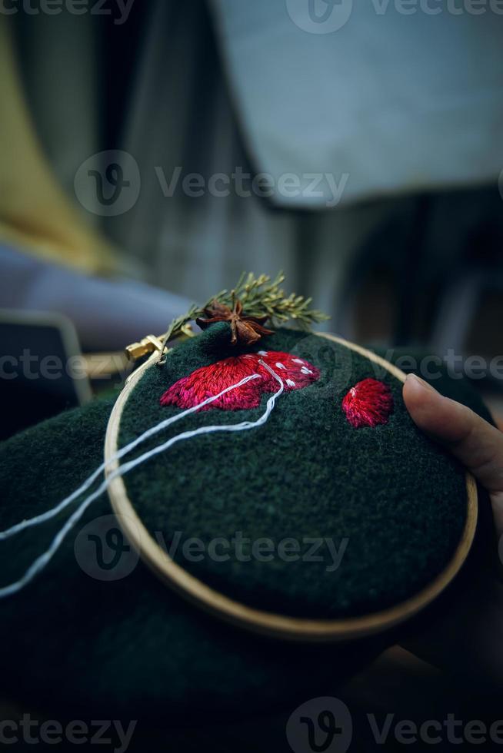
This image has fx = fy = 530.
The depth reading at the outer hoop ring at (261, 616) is 6.1 inches.
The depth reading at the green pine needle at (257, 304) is 8.6 inches.
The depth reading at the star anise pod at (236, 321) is 8.1 inches.
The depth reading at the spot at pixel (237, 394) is 7.4 inches.
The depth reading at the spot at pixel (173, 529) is 6.3 inches.
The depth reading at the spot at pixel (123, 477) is 6.6 inches.
